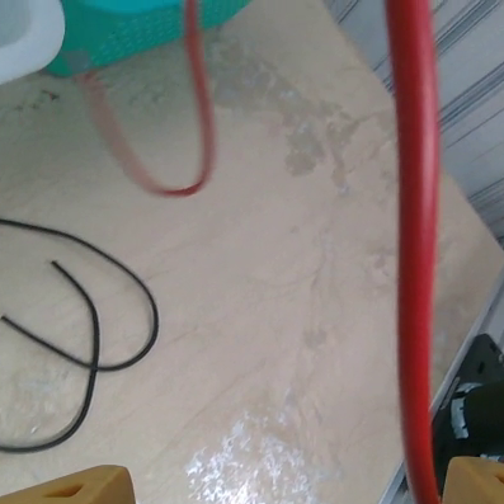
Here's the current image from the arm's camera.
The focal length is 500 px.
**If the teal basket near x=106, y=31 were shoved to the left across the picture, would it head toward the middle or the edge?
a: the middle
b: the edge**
b

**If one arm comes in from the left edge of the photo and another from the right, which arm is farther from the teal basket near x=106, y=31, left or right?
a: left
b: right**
b

